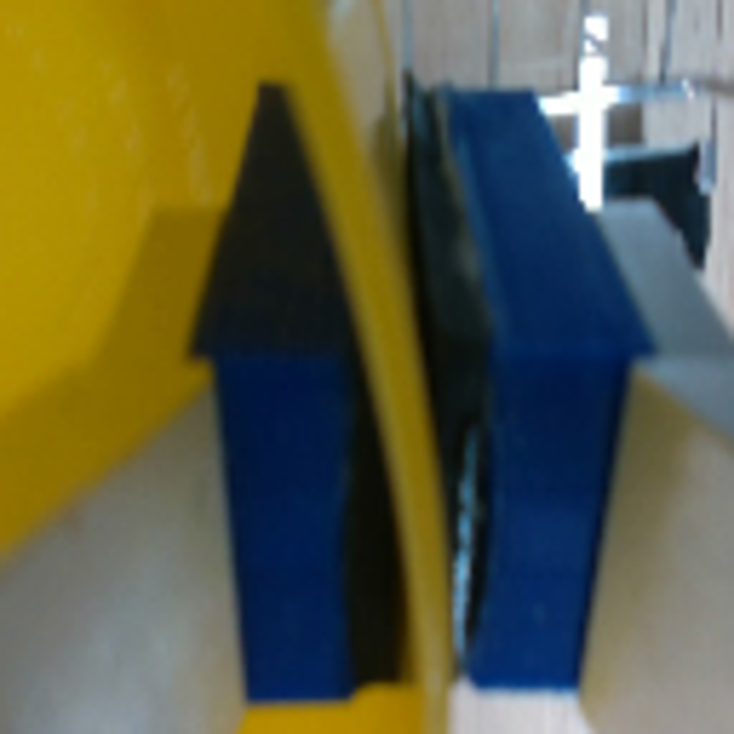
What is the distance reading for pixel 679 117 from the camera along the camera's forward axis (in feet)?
0.873

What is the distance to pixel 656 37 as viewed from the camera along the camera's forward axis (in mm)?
259

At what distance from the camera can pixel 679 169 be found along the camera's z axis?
272mm

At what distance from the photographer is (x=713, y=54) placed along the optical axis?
261 mm

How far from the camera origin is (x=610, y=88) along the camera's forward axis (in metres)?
0.264

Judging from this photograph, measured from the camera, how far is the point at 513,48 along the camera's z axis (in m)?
0.258
